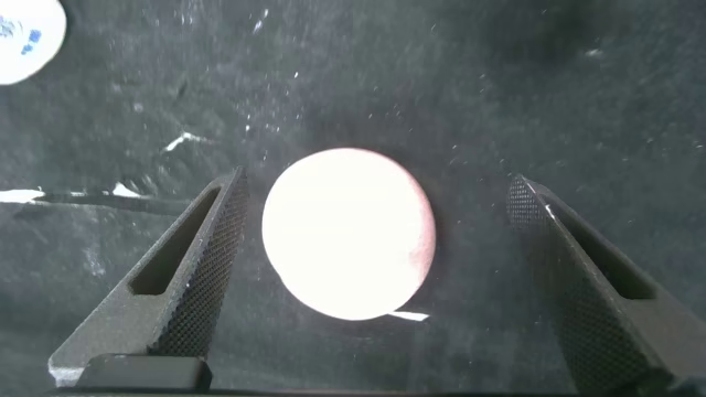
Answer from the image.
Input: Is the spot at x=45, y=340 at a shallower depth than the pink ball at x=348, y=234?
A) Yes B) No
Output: B)
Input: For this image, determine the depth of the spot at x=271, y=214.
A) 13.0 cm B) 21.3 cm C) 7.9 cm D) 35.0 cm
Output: A)
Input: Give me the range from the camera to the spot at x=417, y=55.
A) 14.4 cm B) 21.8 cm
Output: A)
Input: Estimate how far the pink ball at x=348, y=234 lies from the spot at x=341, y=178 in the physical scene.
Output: 2.0 cm
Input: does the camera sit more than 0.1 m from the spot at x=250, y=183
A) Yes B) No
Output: A)
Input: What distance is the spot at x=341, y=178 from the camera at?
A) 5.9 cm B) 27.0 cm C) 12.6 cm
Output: C)
